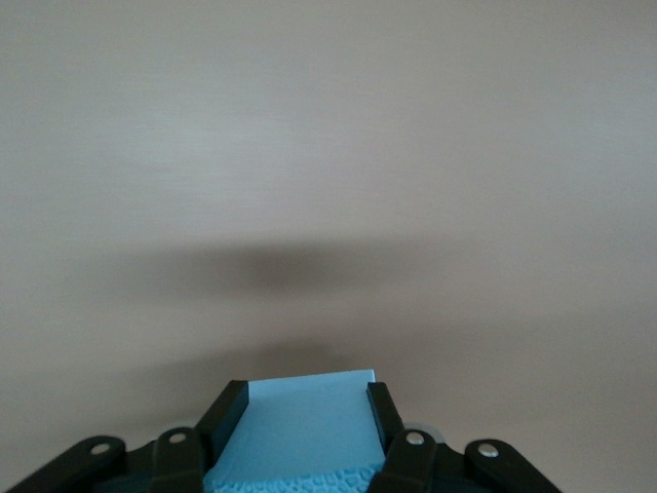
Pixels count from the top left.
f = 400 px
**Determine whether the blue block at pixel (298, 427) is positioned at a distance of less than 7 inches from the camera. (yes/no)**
Yes.

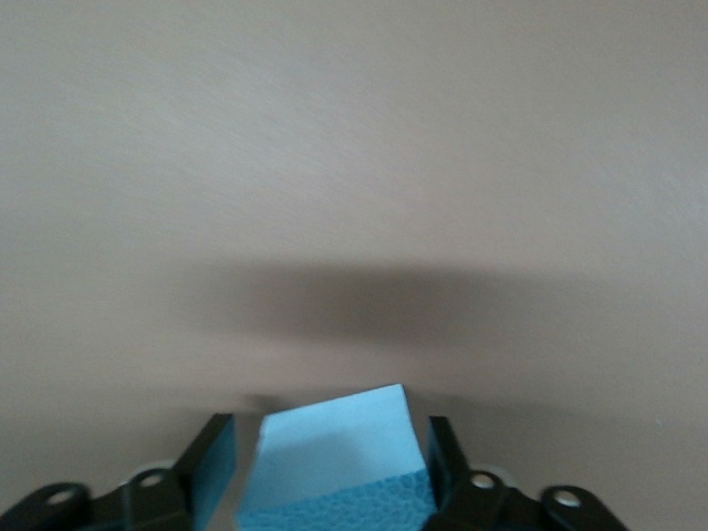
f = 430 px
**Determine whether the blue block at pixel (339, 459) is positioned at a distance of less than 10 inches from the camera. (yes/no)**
Yes.

